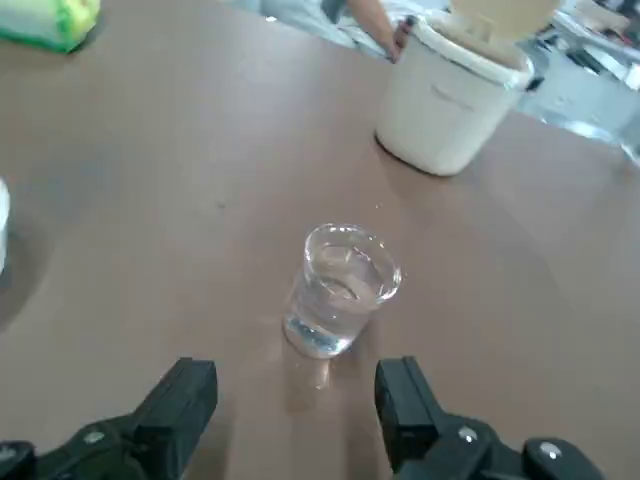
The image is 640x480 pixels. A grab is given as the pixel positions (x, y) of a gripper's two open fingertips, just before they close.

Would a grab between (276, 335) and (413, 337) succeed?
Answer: No

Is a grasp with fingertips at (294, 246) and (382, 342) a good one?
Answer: Yes

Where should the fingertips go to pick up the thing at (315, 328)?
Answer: [[284, 256], [394, 319]]

